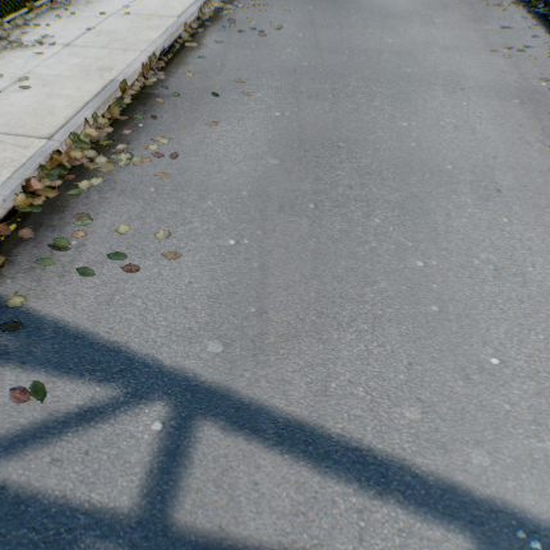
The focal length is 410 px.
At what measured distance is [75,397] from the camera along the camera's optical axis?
268 cm

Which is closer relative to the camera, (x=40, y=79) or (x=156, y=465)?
(x=156, y=465)

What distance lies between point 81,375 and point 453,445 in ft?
8.19

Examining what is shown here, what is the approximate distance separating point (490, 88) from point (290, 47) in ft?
11.2

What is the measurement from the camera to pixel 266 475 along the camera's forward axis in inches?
96.8

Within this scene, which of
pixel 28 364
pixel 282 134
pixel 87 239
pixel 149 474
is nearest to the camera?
pixel 149 474

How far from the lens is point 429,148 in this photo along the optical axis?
16.9ft

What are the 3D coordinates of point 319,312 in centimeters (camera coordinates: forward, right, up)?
(331, 34, -29)

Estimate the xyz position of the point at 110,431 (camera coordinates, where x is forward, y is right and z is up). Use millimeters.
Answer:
(2551, -1051, -993)

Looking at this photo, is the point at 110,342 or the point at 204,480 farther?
the point at 110,342

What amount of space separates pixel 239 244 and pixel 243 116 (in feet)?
8.35

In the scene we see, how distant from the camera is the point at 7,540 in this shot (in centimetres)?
213

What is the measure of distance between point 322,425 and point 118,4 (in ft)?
31.0

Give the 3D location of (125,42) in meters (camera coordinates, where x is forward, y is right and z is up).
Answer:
(6.73, -2.58, 4.00)

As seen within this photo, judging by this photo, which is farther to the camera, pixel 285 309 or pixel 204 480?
pixel 285 309

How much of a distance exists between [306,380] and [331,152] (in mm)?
3079

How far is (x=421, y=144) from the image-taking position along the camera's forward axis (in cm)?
519

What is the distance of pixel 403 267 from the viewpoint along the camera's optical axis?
3710mm

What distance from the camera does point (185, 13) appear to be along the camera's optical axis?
7979 mm

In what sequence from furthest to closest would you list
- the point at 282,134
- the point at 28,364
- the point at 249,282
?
the point at 282,134, the point at 249,282, the point at 28,364

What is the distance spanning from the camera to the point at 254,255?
12.1 ft

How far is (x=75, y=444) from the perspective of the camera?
2.48 m

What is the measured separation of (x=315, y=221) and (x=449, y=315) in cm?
148
